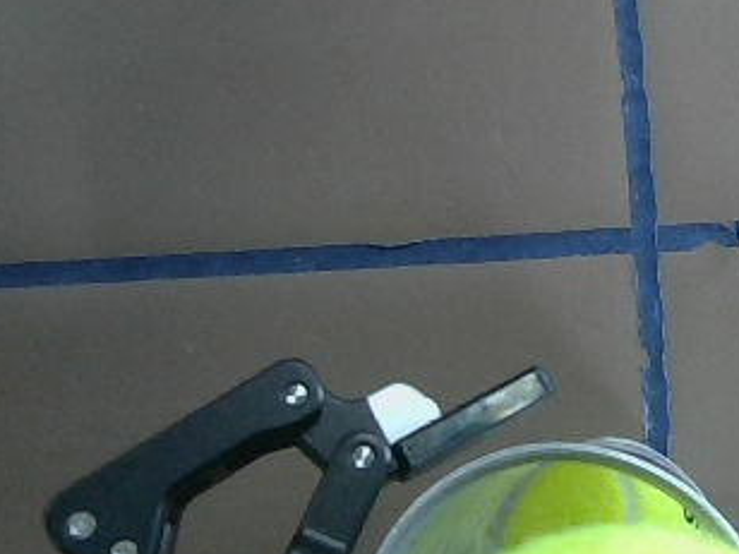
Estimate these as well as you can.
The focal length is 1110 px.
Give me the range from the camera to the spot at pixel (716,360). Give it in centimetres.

~39.9 centimetres.

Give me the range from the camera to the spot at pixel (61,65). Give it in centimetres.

~47.6 centimetres.

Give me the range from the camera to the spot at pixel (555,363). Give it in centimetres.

~41.4 centimetres.

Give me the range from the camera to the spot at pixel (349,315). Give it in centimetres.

~43.6 centimetres.

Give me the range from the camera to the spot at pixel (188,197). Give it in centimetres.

~45.7 centimetres.

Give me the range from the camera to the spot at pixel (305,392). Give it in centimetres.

~24.5 centimetres.

